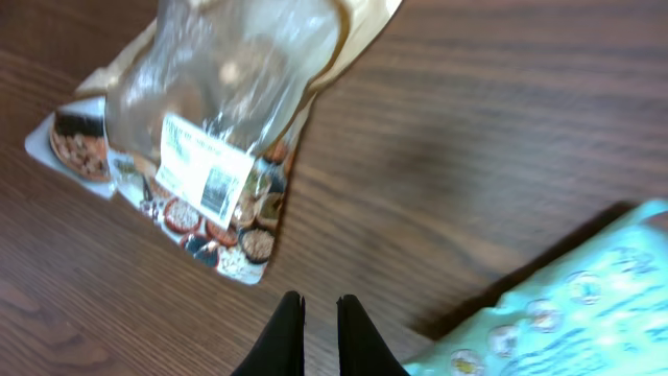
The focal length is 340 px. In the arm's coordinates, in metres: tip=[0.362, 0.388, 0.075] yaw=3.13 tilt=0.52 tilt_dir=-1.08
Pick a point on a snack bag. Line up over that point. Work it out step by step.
Snack bag: pixel (207, 89)
Where the gripper would land: (373, 259)
Gap right in the picture ≈ -0.077 m
Gap up in the picture ≈ 0.083 m
Picture right, in the arm's axes = (cos(yaw), sin(yaw)) = (cos(3.13), sin(3.13)) = (-1.000, 0.012)
Picture up, in the arm's axes = (-sin(yaw), cos(yaw)) = (-0.012, -1.000)
Move = gap right × picture right + gap up × picture up = -0.077 × (-1.000, 0.012) + 0.083 × (-0.012, -1.000) = (0.076, -0.084) m
Goal = tip + move = (0.362, 0.388) + (0.076, -0.084) = (0.438, 0.304) m
Length of the move = √(0.076² + (-0.084)²) = 0.113 m
Lined up to begin with (within 0.02 m)? 0.113 ≥ 0.02, so no
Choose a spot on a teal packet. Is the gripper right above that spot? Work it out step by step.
Teal packet: pixel (576, 324)
Where the gripper would land: (373, 259)
Gap right in the picture ≈ 0.082 m
Gap up in the picture ≈ -0.016 m
Picture right, in the arm's axes = (cos(yaw), sin(yaw)) = (cos(3.13), sin(3.13)) = (-1.000, 0.012)
Picture up, in the arm's axes = (-sin(yaw), cos(yaw)) = (-0.012, -1.000)
Move = gap right × picture right + gap up × picture up = 0.082 × (-1.000, 0.012) + (-0.016) × (-0.012, -1.000) = (-0.082, 0.017) m
Goal = tip + move = (0.362, 0.388) + (-0.082, 0.017) = (0.280, 0.405) m
Length of the move = √((-0.082)² + 0.017²) = 0.084 m
Lined up (within 0.02 m)? 0.084 ≥ 0.02, so no
